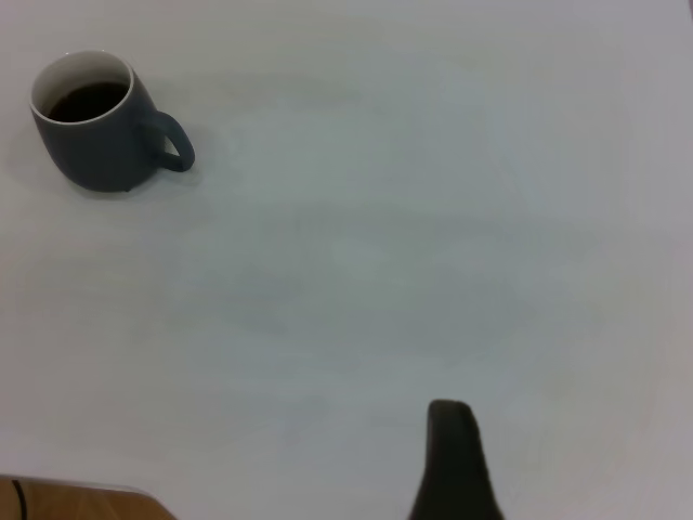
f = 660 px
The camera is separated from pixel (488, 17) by 0.69 m.
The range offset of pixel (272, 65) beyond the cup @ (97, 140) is 0.13 m.
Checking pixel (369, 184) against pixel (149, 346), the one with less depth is pixel (149, 346).
